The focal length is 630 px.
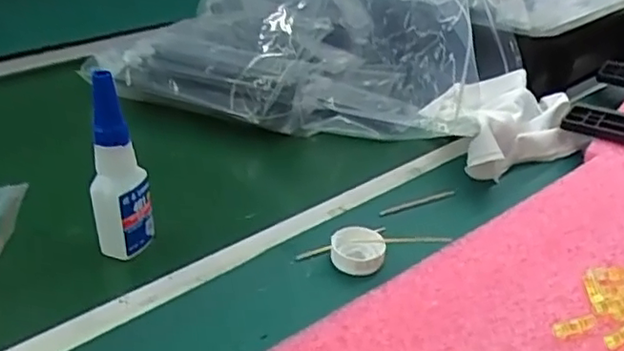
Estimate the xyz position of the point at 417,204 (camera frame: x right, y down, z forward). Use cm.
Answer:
(7.0, 1.9, 41.7)

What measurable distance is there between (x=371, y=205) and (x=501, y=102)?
0.532 feet

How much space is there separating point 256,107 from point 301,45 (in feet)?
0.324

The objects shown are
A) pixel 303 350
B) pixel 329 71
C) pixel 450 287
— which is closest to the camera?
pixel 303 350

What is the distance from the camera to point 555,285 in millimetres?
319

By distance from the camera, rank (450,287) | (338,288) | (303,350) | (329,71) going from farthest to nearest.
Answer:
(329,71) > (338,288) > (450,287) > (303,350)

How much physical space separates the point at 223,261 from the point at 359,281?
0.256 ft

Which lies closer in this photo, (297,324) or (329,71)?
(297,324)

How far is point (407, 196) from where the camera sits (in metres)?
0.419

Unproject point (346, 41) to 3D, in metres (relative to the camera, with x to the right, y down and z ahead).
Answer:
(0.034, -0.130, 0.613)

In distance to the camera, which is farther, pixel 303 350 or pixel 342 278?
pixel 342 278

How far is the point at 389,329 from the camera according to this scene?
0.949 ft

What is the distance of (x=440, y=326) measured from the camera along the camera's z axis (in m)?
0.292

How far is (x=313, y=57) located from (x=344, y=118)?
0.105m

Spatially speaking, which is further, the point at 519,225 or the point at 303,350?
the point at 519,225

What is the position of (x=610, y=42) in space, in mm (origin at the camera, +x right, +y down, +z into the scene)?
(306, -136, 647)

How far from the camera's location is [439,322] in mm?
294

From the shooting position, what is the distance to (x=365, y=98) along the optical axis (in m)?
0.557

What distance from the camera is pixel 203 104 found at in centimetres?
54.0

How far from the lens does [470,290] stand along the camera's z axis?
317 mm

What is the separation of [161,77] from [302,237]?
0.265 meters

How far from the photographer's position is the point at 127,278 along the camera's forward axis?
1.252 feet

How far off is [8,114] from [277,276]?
1.297 ft
